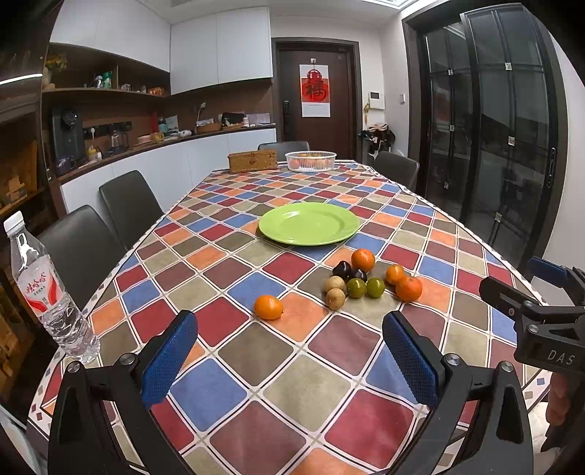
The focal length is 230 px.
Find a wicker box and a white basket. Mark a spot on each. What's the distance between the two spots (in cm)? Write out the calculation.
Wicker box: pixel (252, 161), depth ≈ 109.7 cm
White basket: pixel (310, 161), depth ≈ 101.0 cm
Difference across the image ≈ 29.2 cm
Depth difference = 109.7 - 101.0 = 8.7 cm
Total distance = √(difference across the image² + depth difference²) = √(29.2² + 8.7²) = 30.5 cm
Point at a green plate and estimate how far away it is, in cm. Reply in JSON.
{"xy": [309, 223], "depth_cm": 51.8}
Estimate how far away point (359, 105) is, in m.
2.068
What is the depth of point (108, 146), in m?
1.157
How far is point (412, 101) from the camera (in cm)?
151.8
